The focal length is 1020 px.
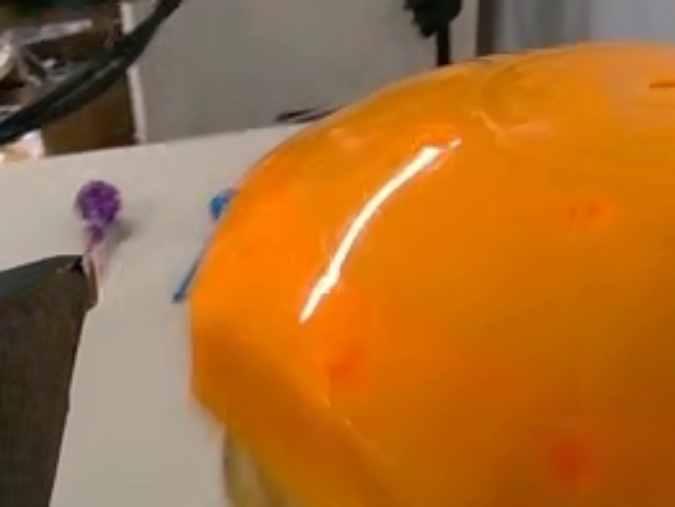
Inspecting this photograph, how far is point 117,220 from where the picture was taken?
61.0 centimetres

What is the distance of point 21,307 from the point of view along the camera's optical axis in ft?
0.287

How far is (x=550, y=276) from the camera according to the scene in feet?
0.427

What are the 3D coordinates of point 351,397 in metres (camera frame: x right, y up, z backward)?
(0.002, -0.018, -0.130)

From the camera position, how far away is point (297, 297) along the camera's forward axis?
14.5 cm

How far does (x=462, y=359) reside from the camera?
5.01 inches

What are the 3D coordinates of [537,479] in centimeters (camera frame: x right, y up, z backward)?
(2.3, -2.6, -11.8)

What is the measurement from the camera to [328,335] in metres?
0.137

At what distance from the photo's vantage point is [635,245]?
13.0cm

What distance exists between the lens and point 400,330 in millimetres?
133

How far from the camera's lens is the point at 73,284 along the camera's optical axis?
3.97 inches

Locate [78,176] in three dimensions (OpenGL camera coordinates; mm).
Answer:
(-162, 49, -646)
